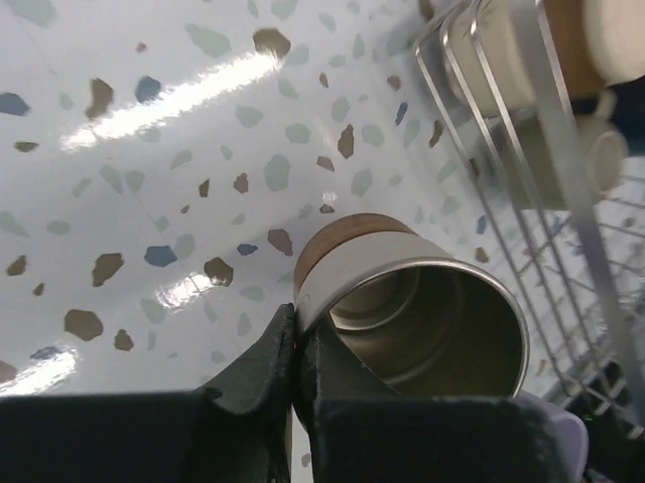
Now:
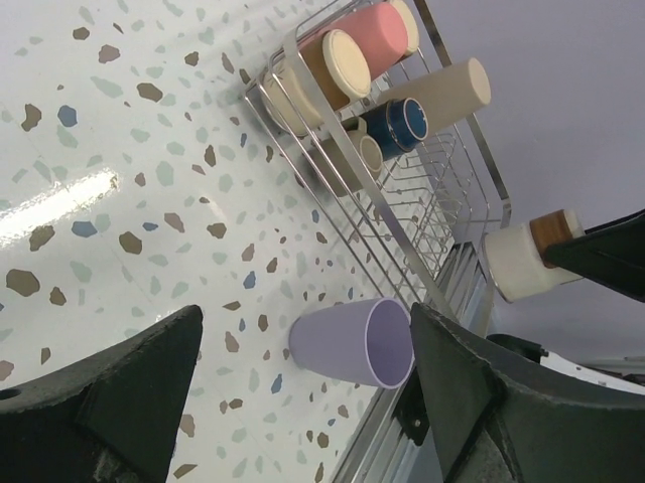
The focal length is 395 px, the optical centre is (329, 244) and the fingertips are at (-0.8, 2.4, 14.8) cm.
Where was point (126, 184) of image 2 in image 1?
[221, 191]
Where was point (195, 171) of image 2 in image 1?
[320, 167]
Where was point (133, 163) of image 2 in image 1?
[234, 160]
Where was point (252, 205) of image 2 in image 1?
[395, 213]
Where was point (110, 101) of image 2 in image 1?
[210, 63]
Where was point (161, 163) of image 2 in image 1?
[274, 157]
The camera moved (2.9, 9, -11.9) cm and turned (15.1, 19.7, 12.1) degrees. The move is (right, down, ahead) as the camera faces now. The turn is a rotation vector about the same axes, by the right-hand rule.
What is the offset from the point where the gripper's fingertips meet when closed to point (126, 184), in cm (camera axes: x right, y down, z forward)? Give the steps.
Match in image 1: (221, 191)
Lens distortion: small
Without the rotation = (221, 191) rotated by (-15.1, -19.7, -12.1) degrees = (52, 341)
Disparity in y = 341 - 184 = 157 px
Pixels from centre = 341 - 244 = 97 px
Depth = (focal length * move down - pixels from centre * move ahead) / disparity = (395 * 9 - 97 * (-11.9)) / 157 = (3555 - (-1154.3)) / 157 = 4709.3 / 157 = 30.0 cm
Right of the camera: about -15.6 cm
Down from the camera: about -4.6 cm
Offset = (right, down, depth) - fingertips = (-15.6, -4.6, 30.0) - (-0.8, 2.4, 14.8) = (-14.8, -7.0, 15.2) cm
Would the fingertips close on that exact spot? no
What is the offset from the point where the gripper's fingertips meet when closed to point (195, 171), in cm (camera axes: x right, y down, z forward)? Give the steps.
Match in image 1: (320, 167)
Lens distortion: small
Without the rotation = (320, 167) rotated by (-15.1, -19.7, -12.1) degrees = (173, 290)
Disparity in y = 290 - 171 = 119 px
Pixels from centre = 290 - 244 = 46 px
Depth = (focal length * move down - pixels from centre * move ahead) / disparity = (395 * 9 - 46 * (-11.9)) / 119 = (3555 - (-547.4)) / 119 = 4102.4 / 119 = 34.5 cm
Right of the camera = (x - centre x) * depth / focal length = (195 - 329) * 34.5 / 395 = -11.7 cm
Down from the camera = (y - centre y) * depth / focal length = (171 - 244) * 34.5 / 395 = -6.4 cm
Offset = (right, down, depth) - fingertips = (-11.7, -6.4, 34.5) - (-0.8, 2.4, 14.8) = (-10.9, -8.8, 19.7) cm
Would the fingertips close on that exact spot? no
